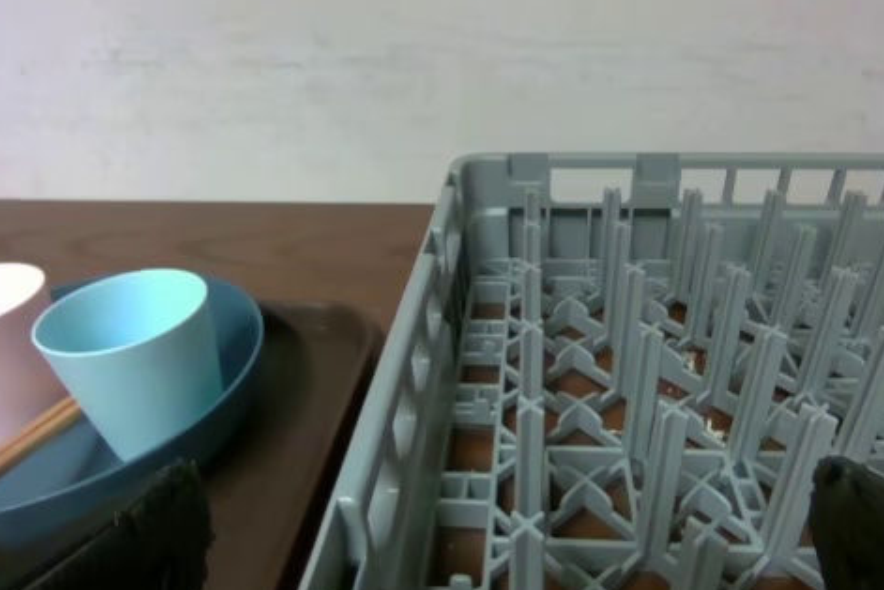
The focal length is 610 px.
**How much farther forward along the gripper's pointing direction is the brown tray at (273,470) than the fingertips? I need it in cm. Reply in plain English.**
In the pointing direction, the distance still to close between the jaws and the brown tray at (273,470) is 18.3 cm.

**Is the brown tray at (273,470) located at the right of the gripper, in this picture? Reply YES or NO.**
NO

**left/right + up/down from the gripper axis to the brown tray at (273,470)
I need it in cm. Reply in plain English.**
Aligning the claw with the brown tray at (273,470) in the tool frame takes 12.0 cm to the left and 15.1 cm down.

